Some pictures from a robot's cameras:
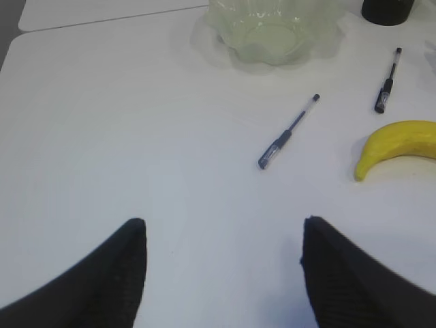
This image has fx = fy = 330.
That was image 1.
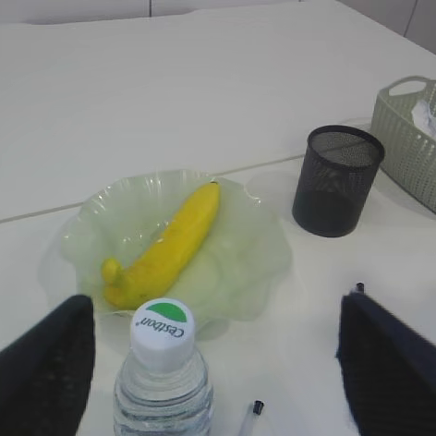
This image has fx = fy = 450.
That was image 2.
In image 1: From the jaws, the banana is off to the right as seen in the photo.
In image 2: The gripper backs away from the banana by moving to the right.
